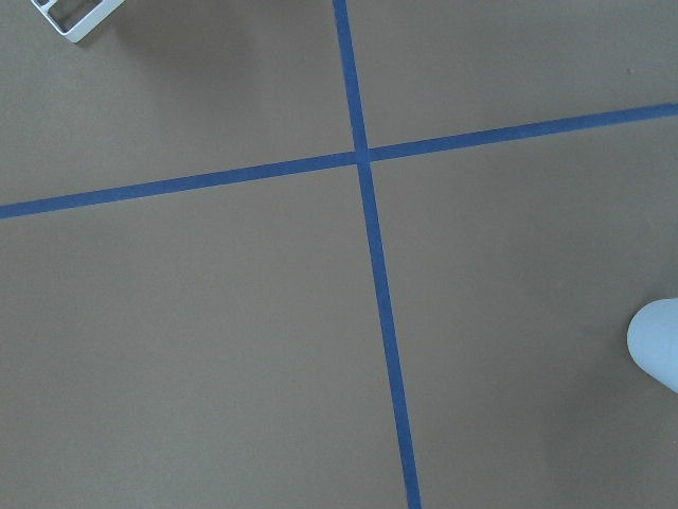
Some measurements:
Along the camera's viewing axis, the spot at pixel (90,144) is 14.7 inches out.
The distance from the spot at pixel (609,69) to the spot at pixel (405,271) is 8.4 inches.
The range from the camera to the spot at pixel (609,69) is 14.3 inches.
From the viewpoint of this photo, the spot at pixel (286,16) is 14.6 inches away.
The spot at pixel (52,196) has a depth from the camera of 14.8 inches.
